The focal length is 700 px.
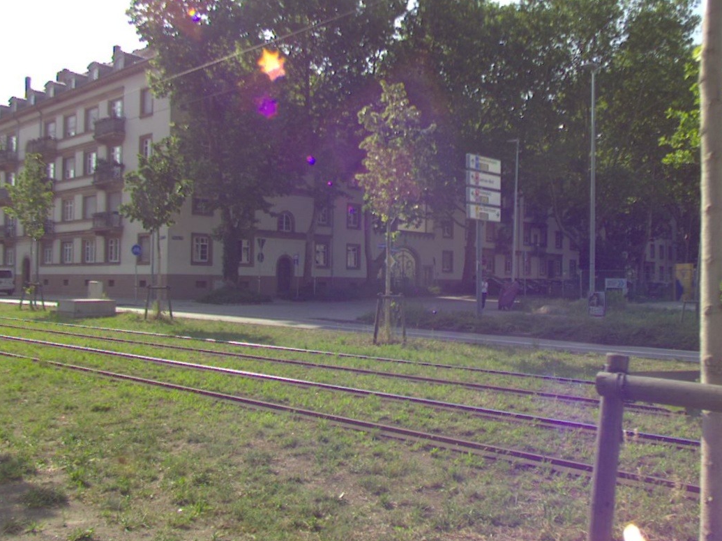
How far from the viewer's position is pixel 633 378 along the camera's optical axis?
10.2 metres

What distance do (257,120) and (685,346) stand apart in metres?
23.5

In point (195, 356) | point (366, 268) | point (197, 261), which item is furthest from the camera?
point (366, 268)

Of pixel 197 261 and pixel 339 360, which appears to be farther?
pixel 197 261

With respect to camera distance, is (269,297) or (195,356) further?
(269,297)

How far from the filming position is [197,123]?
37705mm

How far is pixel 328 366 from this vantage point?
11.6 meters

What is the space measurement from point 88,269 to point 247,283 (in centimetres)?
1222

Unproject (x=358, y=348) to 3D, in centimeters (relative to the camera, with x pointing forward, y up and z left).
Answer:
(1411, -154, 4)

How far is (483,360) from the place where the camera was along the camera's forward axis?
42.0 ft

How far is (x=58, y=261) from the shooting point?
54659 millimetres

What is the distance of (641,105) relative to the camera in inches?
2157

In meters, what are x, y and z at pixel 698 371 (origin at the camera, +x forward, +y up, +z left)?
(11.45, -1.64, -5.64)

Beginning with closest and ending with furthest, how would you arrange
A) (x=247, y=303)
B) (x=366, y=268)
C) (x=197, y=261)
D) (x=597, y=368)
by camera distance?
(x=597, y=368)
(x=247, y=303)
(x=197, y=261)
(x=366, y=268)

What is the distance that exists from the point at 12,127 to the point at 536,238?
53.1 meters

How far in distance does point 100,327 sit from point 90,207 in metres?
33.4

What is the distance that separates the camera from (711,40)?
238 centimetres

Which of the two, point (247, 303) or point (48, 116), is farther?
point (48, 116)

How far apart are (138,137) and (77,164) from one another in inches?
351

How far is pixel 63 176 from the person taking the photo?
5462cm

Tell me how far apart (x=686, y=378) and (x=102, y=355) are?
1033 centimetres

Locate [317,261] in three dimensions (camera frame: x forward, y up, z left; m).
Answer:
(55.78, 0.67, 3.46)

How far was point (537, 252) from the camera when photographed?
77.2 m
